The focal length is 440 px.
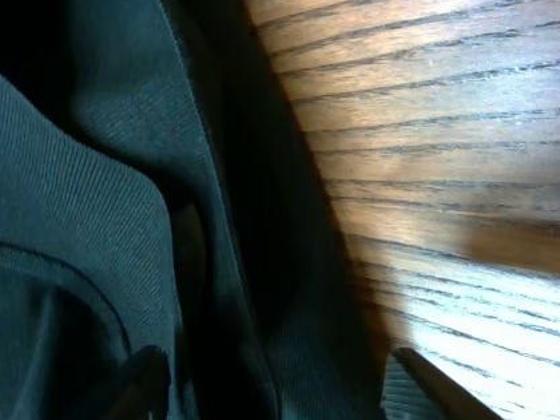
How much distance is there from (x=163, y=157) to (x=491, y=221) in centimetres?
9.8

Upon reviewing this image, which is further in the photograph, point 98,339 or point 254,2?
point 98,339

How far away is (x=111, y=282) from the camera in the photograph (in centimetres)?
16.7

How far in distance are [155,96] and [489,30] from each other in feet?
0.310

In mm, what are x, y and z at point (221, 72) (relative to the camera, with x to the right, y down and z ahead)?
(-17, -40, 126)

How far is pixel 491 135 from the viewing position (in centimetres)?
9.8

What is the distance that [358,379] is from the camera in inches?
5.16

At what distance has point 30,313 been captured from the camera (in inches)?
7.27

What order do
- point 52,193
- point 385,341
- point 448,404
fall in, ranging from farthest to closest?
point 52,193
point 385,341
point 448,404

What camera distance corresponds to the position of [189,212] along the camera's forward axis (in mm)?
142

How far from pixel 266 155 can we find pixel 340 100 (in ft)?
0.089

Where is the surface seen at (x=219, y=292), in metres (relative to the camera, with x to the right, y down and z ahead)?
(-0.020, 0.027, 0.143)

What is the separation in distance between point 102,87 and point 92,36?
17mm

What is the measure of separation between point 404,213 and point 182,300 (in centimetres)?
7.7

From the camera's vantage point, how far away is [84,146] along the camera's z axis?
14.8cm

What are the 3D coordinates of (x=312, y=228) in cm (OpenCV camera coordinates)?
(1.0, 0.5, 13.1)

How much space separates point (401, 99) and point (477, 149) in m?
0.022

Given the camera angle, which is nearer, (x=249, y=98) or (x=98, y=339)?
(x=249, y=98)

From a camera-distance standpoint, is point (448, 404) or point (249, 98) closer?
point (448, 404)

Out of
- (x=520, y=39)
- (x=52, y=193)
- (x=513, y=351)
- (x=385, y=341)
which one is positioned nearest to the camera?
(x=520, y=39)

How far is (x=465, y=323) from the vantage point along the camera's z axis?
0.382ft

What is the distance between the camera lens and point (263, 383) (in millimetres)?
139

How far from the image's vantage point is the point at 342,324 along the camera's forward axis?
0.131 metres
